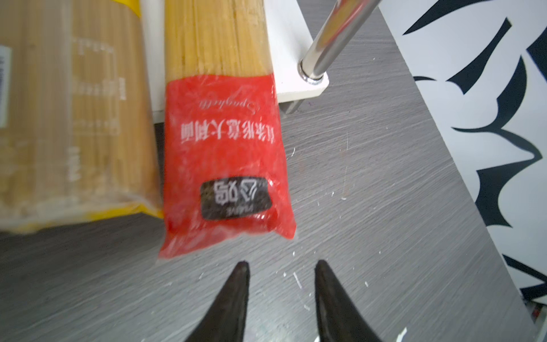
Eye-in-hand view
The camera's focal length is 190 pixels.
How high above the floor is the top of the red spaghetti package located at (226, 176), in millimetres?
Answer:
102 mm
